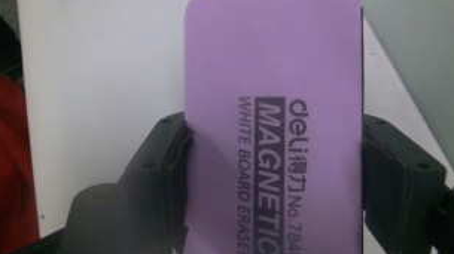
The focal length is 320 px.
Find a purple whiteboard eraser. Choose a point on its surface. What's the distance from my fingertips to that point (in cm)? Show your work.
Where the fingertips would meet: pixel (266, 134), depth ≈ 11.2 cm
Purple whiteboard eraser: pixel (273, 98), depth ≈ 8.0 cm
Forward = object depth - fingertip depth = 8.0 - 11.2 = -3.2 cm
Right of the fingertips ≈ -0.1 cm
Down from the fingertips ≈ -1.1 cm
Distance = sqrt(forward^2 + right^2 + down^2) = sqrt((-3.2)^2 + (-0.1)^2 + (-1.1)^2) = 3.4 cm
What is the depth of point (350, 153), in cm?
7.7
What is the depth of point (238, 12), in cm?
8.4
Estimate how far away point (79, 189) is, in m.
0.157
